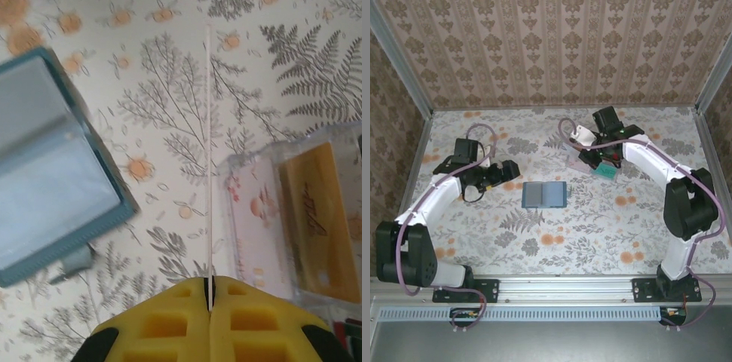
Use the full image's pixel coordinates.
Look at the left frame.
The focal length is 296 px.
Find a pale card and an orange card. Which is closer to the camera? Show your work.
Pale card: pixel (253, 225), depth ≈ 19.8 cm
Orange card: pixel (319, 218), depth ≈ 17.0 cm
Comparison: 17.0 < 19.8
Answer: orange card
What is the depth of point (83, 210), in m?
0.209
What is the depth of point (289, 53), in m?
0.250
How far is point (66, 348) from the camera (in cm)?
20.3
